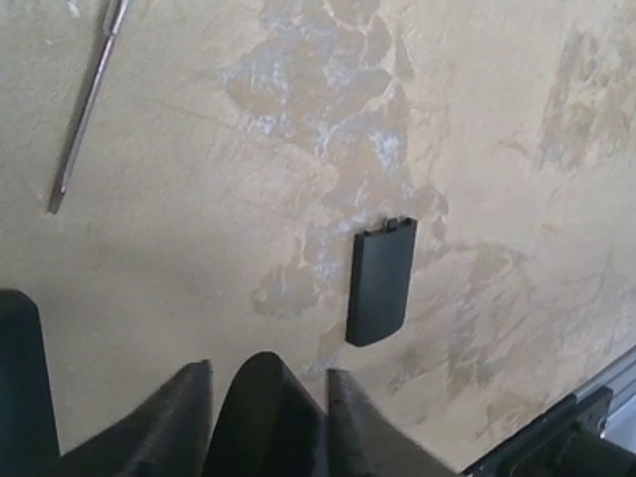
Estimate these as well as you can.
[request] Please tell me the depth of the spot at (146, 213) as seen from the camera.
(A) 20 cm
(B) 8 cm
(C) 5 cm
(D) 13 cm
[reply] (A)
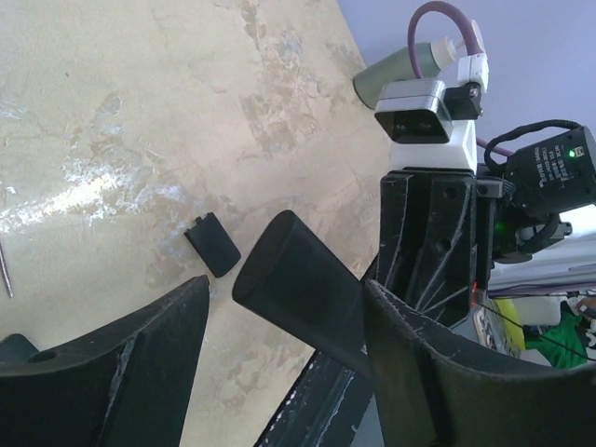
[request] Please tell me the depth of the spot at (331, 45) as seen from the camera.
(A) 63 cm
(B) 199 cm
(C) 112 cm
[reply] (A)
